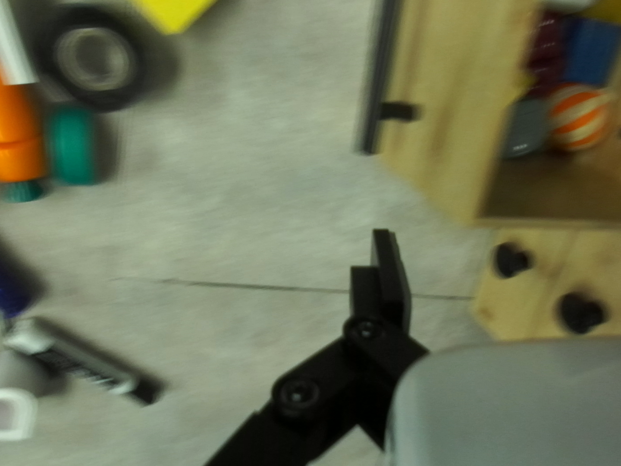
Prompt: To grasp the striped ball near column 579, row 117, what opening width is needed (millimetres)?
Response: Approximately 44 mm.

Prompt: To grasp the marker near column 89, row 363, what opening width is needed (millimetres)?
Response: Approximately 26 mm.

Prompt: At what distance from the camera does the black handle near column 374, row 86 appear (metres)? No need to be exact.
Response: Somewhere near 0.25 m.

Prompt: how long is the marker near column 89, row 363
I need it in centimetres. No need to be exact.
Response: Roughly 12 cm.

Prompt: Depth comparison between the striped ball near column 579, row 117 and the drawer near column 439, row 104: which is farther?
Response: The striped ball, it's more distant.

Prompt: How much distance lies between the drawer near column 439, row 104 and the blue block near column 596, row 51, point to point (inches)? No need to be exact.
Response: I'd say 6 in.

